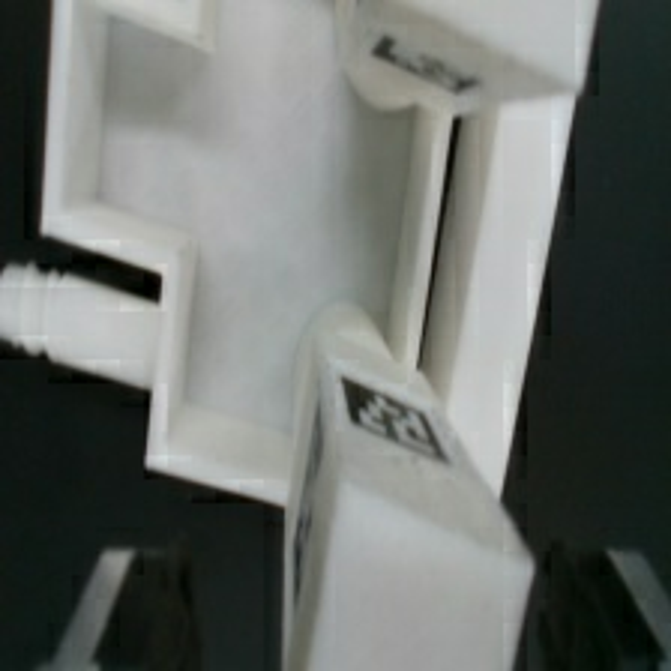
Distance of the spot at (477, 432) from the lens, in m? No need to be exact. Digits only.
0.14
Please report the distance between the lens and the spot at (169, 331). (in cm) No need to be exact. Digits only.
13
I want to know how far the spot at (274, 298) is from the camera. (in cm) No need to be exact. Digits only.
15
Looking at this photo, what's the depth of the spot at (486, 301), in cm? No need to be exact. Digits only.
13
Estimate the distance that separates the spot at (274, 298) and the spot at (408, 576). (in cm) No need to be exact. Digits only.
9
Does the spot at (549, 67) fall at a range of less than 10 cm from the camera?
Yes.
